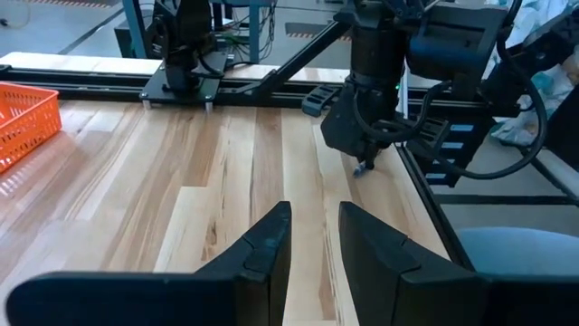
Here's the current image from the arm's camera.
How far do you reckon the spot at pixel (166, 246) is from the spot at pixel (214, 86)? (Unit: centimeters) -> Somewhere around 31.7 cm.
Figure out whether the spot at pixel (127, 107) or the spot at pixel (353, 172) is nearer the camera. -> Should be the spot at pixel (353, 172).
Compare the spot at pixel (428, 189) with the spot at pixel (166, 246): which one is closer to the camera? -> It looks like the spot at pixel (166, 246) is nearer.
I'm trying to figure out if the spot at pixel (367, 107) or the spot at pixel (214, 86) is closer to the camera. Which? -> It's the spot at pixel (367, 107).
